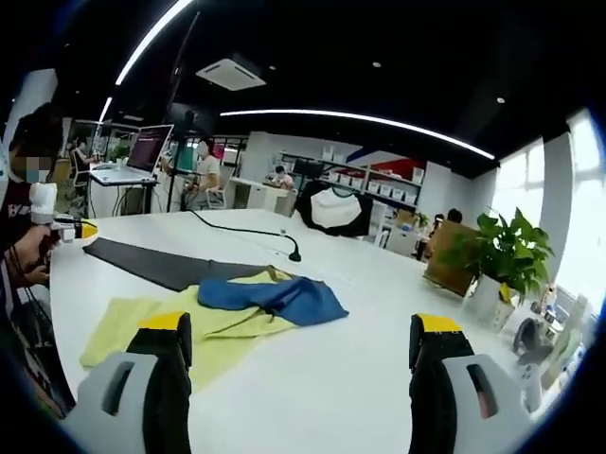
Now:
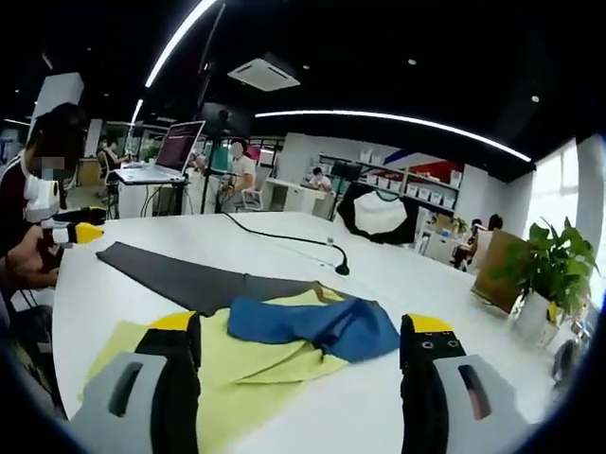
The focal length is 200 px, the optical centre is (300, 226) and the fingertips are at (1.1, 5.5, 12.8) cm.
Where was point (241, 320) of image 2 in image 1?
[208, 293]
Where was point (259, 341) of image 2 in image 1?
[223, 308]
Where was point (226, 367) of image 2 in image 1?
[197, 326]
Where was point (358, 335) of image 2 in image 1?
[304, 305]
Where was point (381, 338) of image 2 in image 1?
[324, 308]
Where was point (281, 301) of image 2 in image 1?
[240, 280]
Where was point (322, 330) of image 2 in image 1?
[272, 299]
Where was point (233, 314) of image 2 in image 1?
[201, 289]
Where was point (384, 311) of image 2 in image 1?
[330, 289]
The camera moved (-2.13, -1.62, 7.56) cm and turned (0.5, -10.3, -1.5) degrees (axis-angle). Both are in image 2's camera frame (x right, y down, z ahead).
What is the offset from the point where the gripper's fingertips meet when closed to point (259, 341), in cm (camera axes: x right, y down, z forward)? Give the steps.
Match in image 1: (223, 308)
Lens distortion: too large to triangulate
Depth ≈ 21.6 cm
Right of the camera ≈ -5.1 cm
Down from the camera ≈ 14.4 cm
From the fingertips = (right, down, depth) - fingertips = (-5.1, 14.4, 21.6) - (1.1, 5.5, 12.8) = (-6.2, 8.9, 8.8) cm
Between the fingers? no
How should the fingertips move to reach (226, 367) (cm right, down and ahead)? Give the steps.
Match in image 1: (197, 326)
Lens distortion: too large to triangulate
Depth ≈ 16.1 cm
Right of the camera ≈ -7.8 cm
Down from the camera ≈ 14.8 cm
From the fingertips = (right, down, depth) - fingertips = (-7.8, 14.8, 16.1) - (1.1, 5.5, 12.8) = (-8.9, 9.3, 3.3) cm
Between the fingers? no
